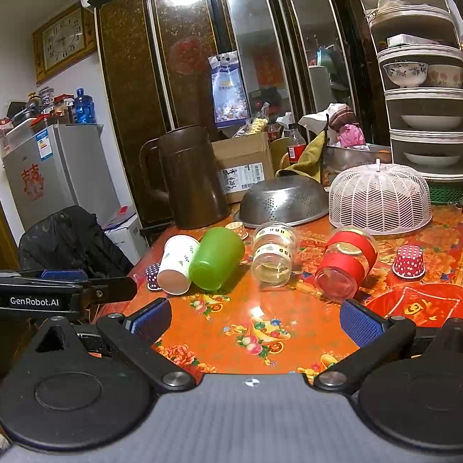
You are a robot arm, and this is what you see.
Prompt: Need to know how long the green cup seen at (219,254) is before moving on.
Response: 98 millimeters

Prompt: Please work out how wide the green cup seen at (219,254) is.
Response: 61 millimeters

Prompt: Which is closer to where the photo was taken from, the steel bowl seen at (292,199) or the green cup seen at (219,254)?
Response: the green cup

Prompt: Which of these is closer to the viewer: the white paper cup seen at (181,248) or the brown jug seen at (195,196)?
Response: the white paper cup

